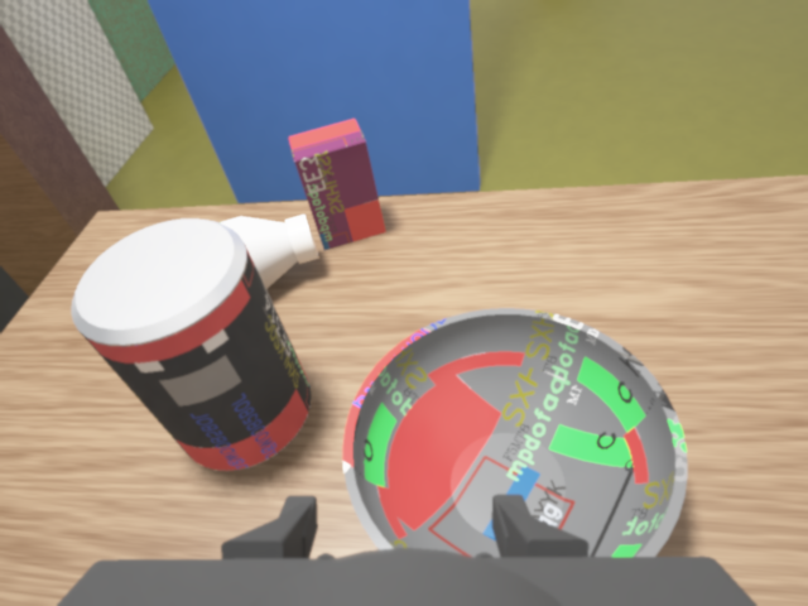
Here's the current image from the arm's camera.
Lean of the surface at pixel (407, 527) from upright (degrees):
43
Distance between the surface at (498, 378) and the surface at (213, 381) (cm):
13.4
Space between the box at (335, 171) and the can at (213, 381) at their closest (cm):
9.7
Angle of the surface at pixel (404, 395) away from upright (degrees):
33
